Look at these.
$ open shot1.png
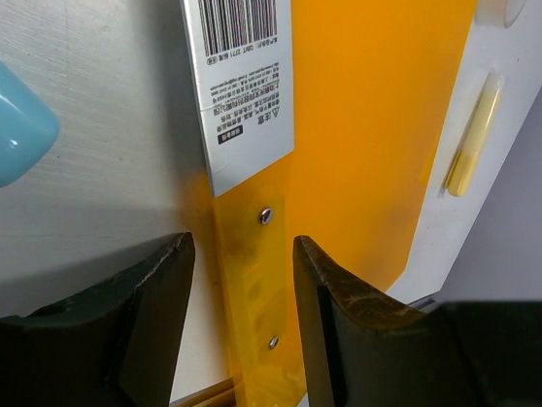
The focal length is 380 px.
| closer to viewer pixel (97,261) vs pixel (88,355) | Pixel (88,355) |
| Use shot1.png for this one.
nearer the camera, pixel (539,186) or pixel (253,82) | Pixel (253,82) |
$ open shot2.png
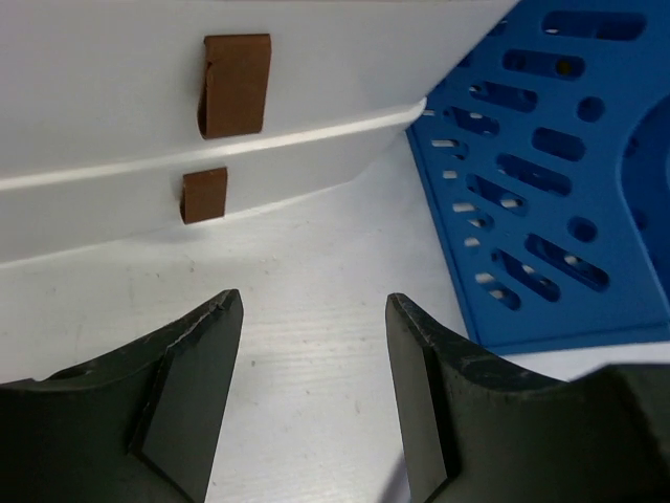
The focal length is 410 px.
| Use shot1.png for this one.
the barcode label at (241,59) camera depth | 0.113 metres |
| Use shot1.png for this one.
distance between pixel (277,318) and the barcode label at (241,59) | 0.140 metres |
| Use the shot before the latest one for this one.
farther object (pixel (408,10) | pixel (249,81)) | Pixel (408,10) |
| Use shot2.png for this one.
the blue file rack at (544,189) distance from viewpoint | 0.235 metres |
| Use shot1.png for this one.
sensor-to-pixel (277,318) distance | 0.205 metres |
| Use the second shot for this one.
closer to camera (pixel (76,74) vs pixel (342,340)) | Pixel (76,74) |
